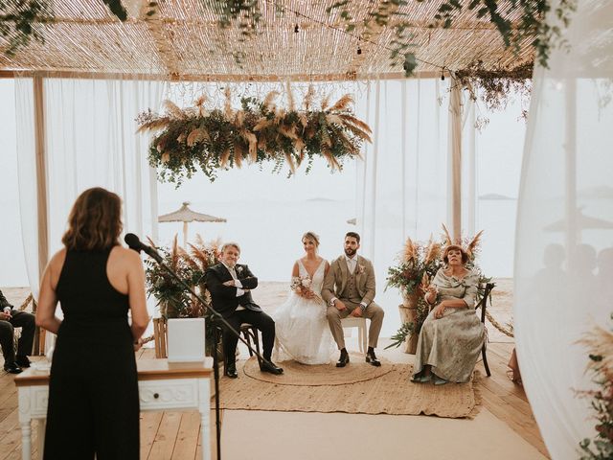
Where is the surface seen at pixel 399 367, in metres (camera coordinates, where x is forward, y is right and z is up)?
(6.17, 0.91, -1.33)

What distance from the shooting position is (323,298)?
6.45 m

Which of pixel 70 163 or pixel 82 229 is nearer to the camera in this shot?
pixel 82 229

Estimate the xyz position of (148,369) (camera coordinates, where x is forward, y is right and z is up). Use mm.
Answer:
(3172, -786, -695)

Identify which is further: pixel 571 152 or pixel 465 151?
pixel 465 151

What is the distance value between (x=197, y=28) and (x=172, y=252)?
2.10 meters

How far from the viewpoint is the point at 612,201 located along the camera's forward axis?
2414 millimetres

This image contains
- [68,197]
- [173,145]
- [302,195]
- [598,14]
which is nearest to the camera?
[598,14]

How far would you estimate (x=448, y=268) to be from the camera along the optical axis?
6016mm

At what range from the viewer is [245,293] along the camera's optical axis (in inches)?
244

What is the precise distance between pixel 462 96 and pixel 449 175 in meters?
0.89

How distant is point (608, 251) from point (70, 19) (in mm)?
4544

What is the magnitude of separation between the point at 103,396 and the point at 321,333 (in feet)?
12.3

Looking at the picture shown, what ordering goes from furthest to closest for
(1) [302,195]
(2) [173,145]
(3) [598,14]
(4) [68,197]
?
(1) [302,195], (4) [68,197], (2) [173,145], (3) [598,14]

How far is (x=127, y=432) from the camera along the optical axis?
276 centimetres

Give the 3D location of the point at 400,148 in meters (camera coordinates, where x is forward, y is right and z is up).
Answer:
(7.19, 1.07, 0.93)

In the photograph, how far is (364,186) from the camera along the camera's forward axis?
7.21m

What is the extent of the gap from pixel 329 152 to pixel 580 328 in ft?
12.2

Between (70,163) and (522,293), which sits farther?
(70,163)

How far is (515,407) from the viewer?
487cm

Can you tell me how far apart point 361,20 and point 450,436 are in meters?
3.33

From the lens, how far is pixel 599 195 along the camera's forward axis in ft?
7.94

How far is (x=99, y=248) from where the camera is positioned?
2639mm
